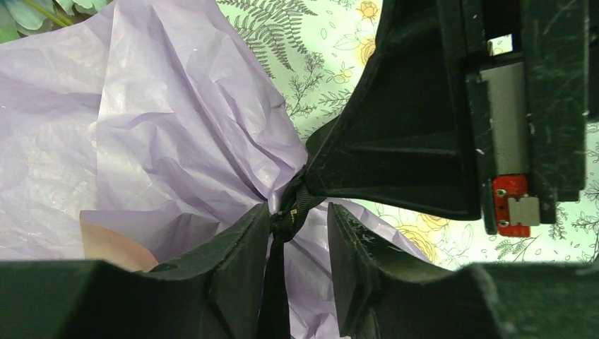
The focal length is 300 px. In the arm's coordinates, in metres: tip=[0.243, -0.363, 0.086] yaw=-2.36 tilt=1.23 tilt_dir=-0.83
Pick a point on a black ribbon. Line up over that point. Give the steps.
Black ribbon: at (287, 220)
Spot straight below the gripper: (295, 212)
Error right in the image ≈ -0.004 m
Error up in the image ≈ -0.004 m
Image right, in the arm's axes = (cos(yaw), sin(yaw)) = (cos(-2.36), sin(-2.36)) = (-0.710, -0.704)
Image up, in the arm's axes = (-sin(yaw), cos(yaw)) = (0.704, -0.710)
Move = error right × image right + error up × image up = -0.004 × (-0.710, -0.704) + (-0.004) × (0.704, -0.710) = (0.000, 0.006) m
Target = tip + move = (0.243, -0.363) + (0.000, 0.006) = (0.243, -0.357) m
Distance to move = √(0.000² + 0.006²) = 0.006 m
Lined up already (within 0.02 m)? 0.006 < 0.02, so yes
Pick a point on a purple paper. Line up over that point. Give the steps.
Purple paper: at (148, 135)
Spot straight below the gripper: (295, 212)
Error right in the image ≈ -0.089 m
Error up in the image ≈ 0.051 m
Image right, in the arm's axes = (cos(yaw), sin(yaw)) = (cos(-2.36), sin(-2.36)) = (-0.710, -0.704)
Image up, in the arm's axes = (-sin(yaw), cos(yaw)) = (0.704, -0.710)
Move = error right × image right + error up × image up = -0.089 × (-0.710, -0.704) + 0.051 × (0.704, -0.710) = (0.099, 0.026) m
Target = tip + move = (0.243, -0.363) + (0.099, 0.026) = (0.342, -0.337) m
Distance to move = √(0.099² + 0.026²) = 0.102 m
Lined up already (within 0.02 m)? 0.102 ≥ 0.02, so no
